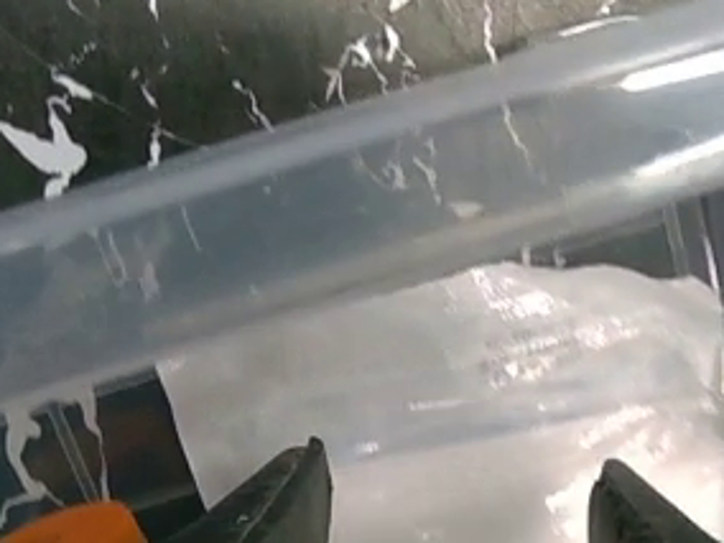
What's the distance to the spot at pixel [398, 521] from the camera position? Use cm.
18 cm

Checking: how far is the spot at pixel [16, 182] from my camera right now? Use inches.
7 in

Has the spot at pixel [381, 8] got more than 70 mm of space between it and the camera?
yes

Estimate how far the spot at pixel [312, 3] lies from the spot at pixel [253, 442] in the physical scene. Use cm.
7 cm

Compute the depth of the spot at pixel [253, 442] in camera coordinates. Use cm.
17 cm

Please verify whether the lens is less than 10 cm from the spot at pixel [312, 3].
no

